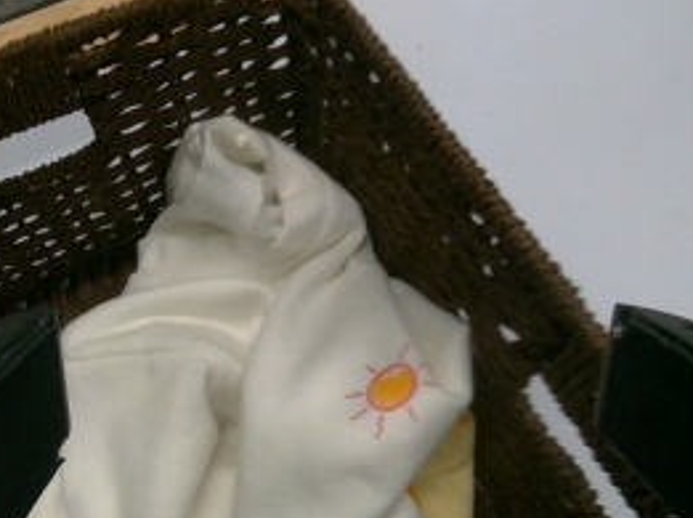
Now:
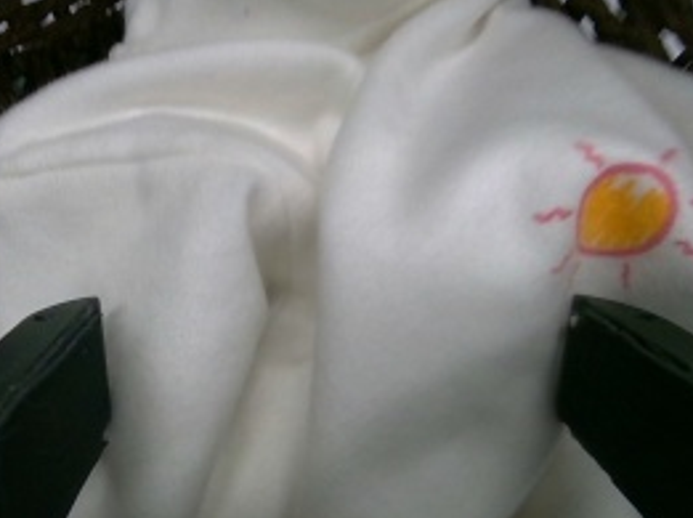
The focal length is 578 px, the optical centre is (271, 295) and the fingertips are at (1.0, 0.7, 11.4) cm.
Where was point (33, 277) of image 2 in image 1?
[85, 417]
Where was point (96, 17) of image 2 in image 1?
[119, 243]
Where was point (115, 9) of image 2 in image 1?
[132, 242]
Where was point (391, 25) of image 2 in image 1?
[290, 268]
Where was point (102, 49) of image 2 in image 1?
[121, 263]
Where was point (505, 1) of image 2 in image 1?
[357, 254]
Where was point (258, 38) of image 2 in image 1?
[215, 278]
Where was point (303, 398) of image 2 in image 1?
[234, 488]
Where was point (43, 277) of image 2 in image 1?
[91, 417]
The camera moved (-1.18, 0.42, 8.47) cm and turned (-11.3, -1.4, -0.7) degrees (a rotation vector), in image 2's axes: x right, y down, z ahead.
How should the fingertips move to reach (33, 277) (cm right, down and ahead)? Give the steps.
Match in image 1: (85, 417)
Lens distortion: small
Without the rotation = (85, 417) rotated by (11.3, 1.4, 0.7) degrees = (103, 299)
Shift in x = 103 − 33 = 70 px
Pixels from centre = 103 − 271 = -168 px
Depth = (focal length × move right − pixels from centre × move ahead) / shift = (578 × (-1.18) − (-168) × 8.47) / 70 = (-682.04 − (-1422.96)) / 70 = 740.92 / 70 = 10.6 cm
Right of the camera = (x − centre x) × depth / focal length = (33 − 271) × 10.6 / 578 = -4.4 cm
Down from the camera = (y − centre y) × depth / focal length = (277 − 295) × 10.6 / 578 = -0.3 cm
Offset = (right, down, depth) − fingertips = (-4.4, -0.3, 10.6) − (1.0, 0.7, 11.4) = (-5.4, -1.0, -0.8) cm
Is that point where the fingertips would close? no
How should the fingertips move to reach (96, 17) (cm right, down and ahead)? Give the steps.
Match in image 1: (119, 243)
Lens distortion: small
Without the rotation = (119, 243) rotated by (11.3, 1.4, 0.7) degrees = (130, 123)
Shift in y = 123 − 17 = 106 px
Pixels from centre = 123 − 295 = -172 px
Depth = (focal length × move down − pixels from centre × move ahead) / shift = (578 × 0.42 − (-172) × 8.47) / 106 = (242.76 − (-1456.84)) / 106 = 1699.6 / 106 = 16.0 cm
Right of the camera = (x − centre x) × depth / focal length = (96 − 271) × 16.0 / 578 = -4.8 cm
Down from the camera = (y − centre y) × depth / focal length = (17 − 295) × 16.0 / 578 = -7.7 cm
Offset = (right, down, depth) − fingertips = (-4.8, -7.7, 16.0) − (1.0, 0.7, 11.4) = (-5.8, -8.4, 4.6) cm
Is that point where the fingertips would close? no
